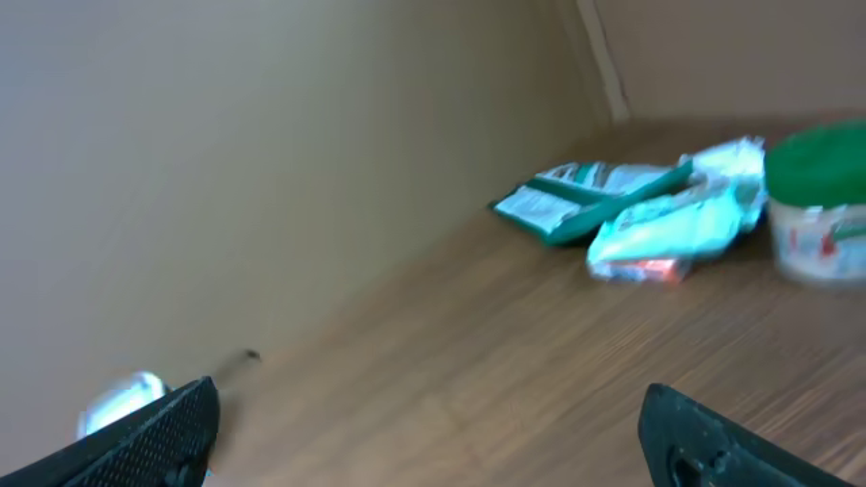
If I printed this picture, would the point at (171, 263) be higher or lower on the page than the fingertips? Higher
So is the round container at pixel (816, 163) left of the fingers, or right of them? Right
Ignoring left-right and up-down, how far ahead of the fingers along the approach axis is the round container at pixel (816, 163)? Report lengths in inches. 7.7 inches
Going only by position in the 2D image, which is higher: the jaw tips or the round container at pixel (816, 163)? The round container at pixel (816, 163)
